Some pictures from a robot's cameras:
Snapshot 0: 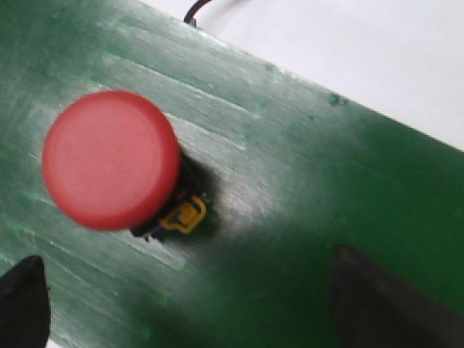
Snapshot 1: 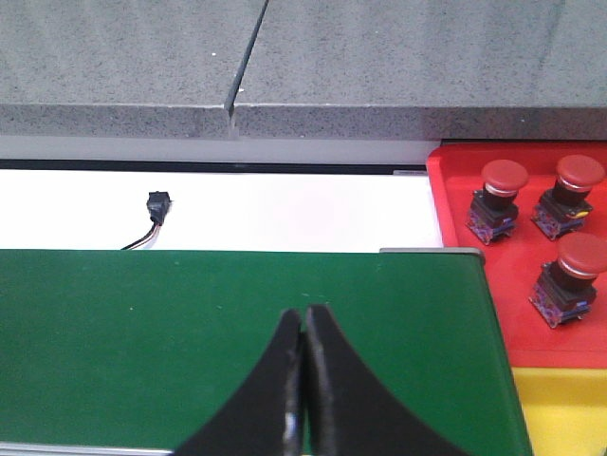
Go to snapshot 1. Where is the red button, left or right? right
